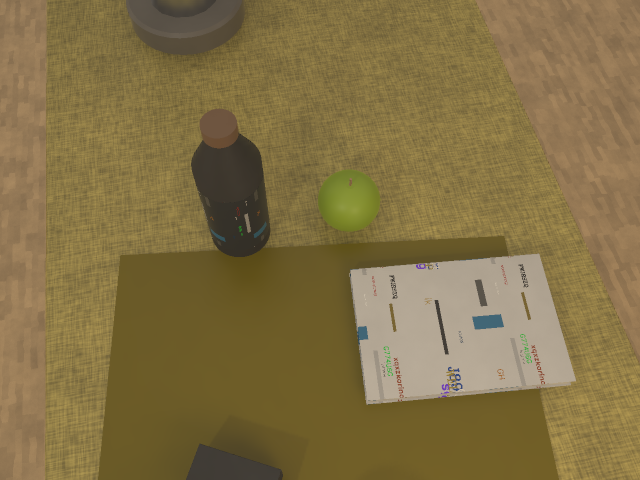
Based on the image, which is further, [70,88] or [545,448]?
[70,88]

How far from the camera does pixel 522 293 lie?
2.023 ft

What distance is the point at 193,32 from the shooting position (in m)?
0.754

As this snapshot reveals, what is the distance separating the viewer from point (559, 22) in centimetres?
183.9

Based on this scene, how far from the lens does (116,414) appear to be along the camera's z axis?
57.3 cm

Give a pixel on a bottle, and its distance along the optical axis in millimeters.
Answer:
(231, 185), 538 millimeters

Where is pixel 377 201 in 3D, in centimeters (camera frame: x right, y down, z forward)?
(5.7, -3.8, 63.5)

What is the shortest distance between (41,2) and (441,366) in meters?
1.780

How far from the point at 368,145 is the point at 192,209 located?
0.686ft

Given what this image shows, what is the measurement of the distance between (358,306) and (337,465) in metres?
0.145

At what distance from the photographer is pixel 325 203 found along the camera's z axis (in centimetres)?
63.0

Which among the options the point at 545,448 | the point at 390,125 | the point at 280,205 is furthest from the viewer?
the point at 390,125

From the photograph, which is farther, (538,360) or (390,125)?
(390,125)

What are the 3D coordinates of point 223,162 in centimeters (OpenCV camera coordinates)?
(-8.0, -6.4, 52.5)

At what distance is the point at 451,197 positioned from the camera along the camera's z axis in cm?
68.7

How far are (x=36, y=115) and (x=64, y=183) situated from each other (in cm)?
111.0

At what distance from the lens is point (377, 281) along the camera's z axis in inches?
24.48

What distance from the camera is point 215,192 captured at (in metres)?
0.544
